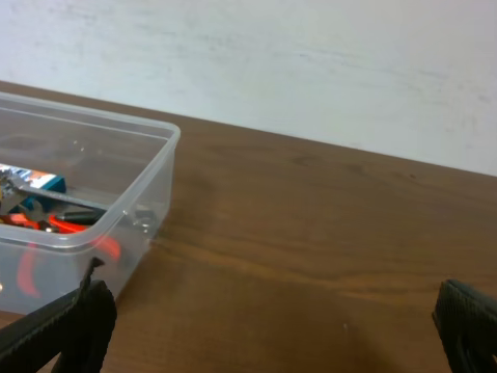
[request] Work out how far left or right the container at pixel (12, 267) is from the claw.
[1] right by 16.1 cm
[2] left by 16.1 cm
[reply] 2
[request] would 20 cm of forward travel leave the gripper short of the container
[1] No
[2] Yes
[reply] 1
